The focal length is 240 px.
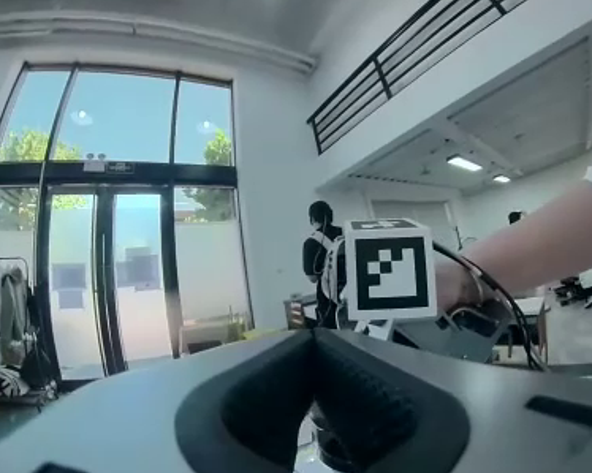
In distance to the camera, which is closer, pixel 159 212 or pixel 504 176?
pixel 159 212

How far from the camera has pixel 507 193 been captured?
6762mm

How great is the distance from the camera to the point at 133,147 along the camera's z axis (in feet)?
12.878

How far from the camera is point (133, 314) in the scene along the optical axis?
3560 millimetres

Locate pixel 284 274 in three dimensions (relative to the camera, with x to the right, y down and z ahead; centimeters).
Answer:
(-23.7, 75.1, 470.3)

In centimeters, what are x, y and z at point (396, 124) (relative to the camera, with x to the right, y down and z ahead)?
(161.5, -181.1, 340.1)

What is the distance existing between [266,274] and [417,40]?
4.985 m

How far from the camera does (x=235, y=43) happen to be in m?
4.319

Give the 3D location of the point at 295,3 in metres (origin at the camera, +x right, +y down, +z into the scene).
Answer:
(-0.114, -5.307, 4.045)

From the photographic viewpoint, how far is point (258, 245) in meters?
4.578

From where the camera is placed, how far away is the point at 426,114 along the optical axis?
2.945 metres

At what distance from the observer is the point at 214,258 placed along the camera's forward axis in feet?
14.205

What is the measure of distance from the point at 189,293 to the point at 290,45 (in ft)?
20.258

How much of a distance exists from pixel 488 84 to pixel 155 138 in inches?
220.80

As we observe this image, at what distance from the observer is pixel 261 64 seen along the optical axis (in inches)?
196.94

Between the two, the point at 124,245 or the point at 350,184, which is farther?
the point at 350,184

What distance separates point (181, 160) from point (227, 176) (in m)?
0.957

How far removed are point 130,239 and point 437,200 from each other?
29.185ft

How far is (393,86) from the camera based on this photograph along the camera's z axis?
136.64 inches

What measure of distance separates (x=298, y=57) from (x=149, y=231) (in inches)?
202.43

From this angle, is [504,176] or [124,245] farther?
[504,176]
